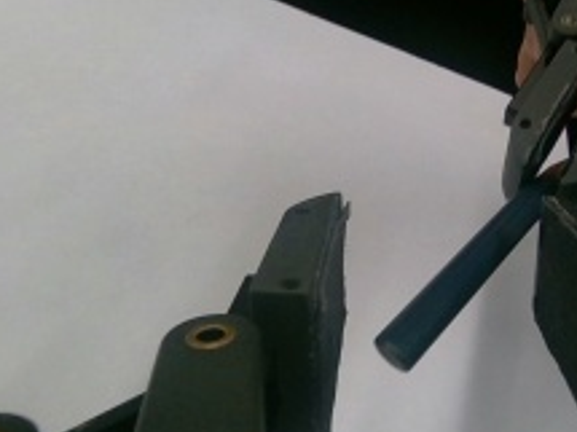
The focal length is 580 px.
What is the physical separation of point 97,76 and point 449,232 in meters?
0.22

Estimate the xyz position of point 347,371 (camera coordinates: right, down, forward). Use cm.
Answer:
(2.3, 6.0, 22.3)

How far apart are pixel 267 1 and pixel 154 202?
305mm

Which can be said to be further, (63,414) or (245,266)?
(245,266)

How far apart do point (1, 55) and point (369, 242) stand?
0.734 ft

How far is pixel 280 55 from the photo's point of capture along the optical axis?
0.44m

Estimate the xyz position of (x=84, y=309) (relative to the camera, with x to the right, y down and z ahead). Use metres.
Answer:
(-0.071, 0.034, 0.220)

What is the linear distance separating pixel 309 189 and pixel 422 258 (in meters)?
0.07

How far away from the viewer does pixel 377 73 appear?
1.516ft

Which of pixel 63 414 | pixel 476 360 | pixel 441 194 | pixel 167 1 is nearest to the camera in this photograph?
pixel 63 414

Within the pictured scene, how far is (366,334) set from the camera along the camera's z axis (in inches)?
9.51

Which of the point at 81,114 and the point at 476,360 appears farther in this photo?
the point at 81,114

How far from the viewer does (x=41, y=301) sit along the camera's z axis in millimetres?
219

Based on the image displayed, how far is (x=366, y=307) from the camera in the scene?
254mm

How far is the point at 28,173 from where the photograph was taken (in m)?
0.27

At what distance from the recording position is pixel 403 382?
0.739ft

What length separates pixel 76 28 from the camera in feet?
1.28

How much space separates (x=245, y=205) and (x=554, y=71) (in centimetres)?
17.1

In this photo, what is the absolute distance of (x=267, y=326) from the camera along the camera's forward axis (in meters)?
0.08

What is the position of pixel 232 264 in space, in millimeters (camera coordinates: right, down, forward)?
(-23, 21, 257)

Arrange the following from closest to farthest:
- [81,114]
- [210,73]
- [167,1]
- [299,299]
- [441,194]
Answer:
[299,299] → [81,114] → [441,194] → [210,73] → [167,1]

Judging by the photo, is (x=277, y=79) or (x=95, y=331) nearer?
(x=95, y=331)

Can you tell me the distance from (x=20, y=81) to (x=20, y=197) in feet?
0.32
